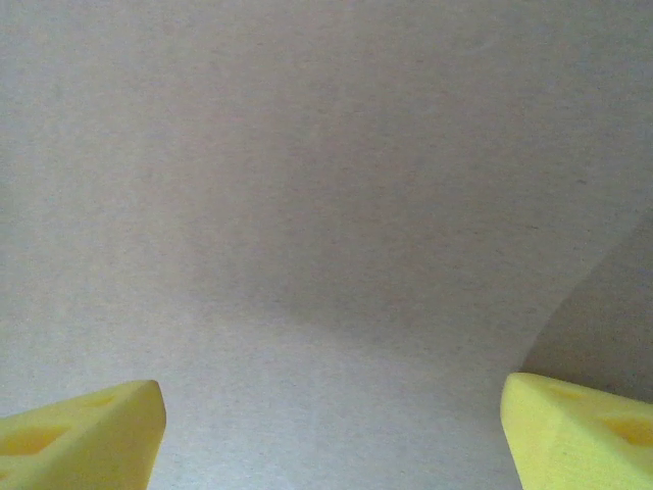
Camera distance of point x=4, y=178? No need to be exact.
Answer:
18 centimeters
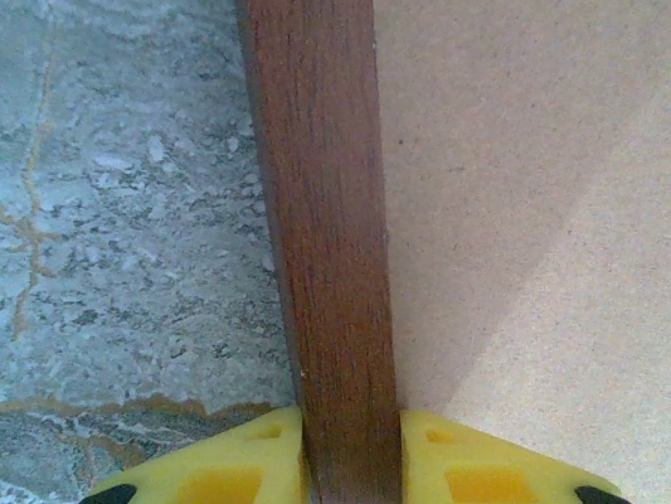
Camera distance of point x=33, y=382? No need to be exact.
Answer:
8 centimeters
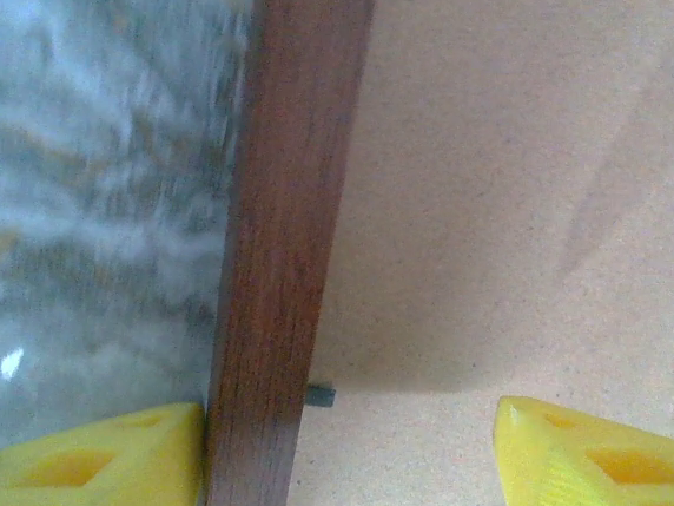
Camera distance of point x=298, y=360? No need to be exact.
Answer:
8 centimeters
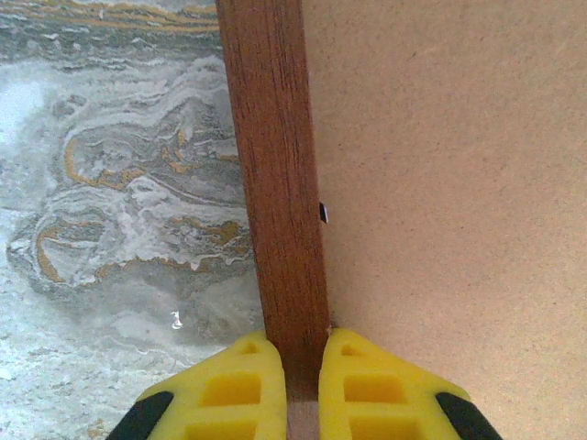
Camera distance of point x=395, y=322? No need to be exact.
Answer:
10 centimeters
